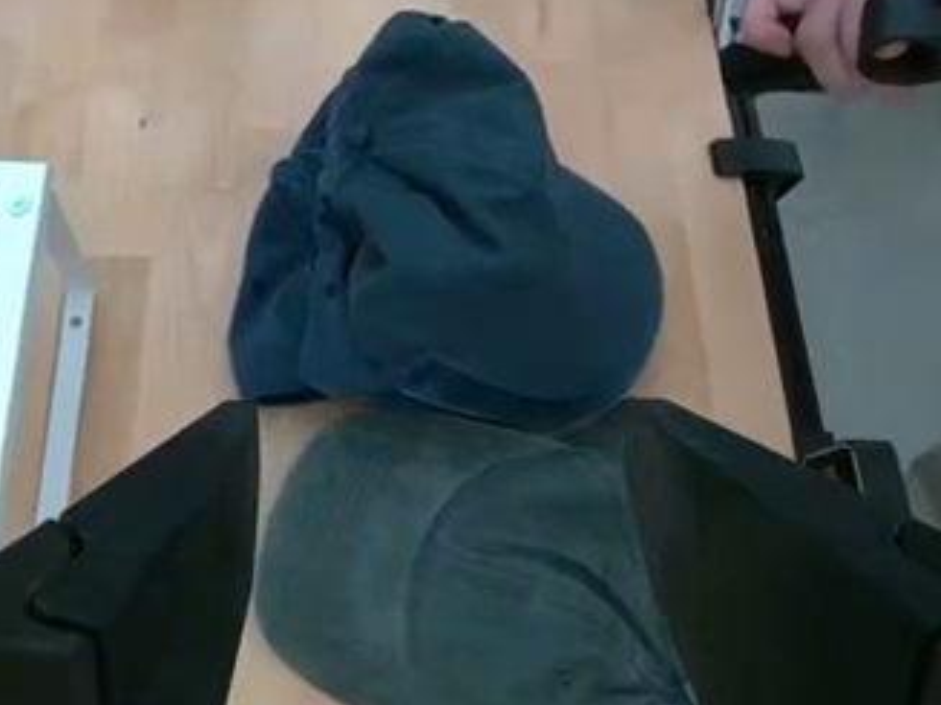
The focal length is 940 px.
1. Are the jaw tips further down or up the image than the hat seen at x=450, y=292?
down
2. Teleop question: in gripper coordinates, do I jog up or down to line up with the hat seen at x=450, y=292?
down
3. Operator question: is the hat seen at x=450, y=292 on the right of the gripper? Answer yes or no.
yes
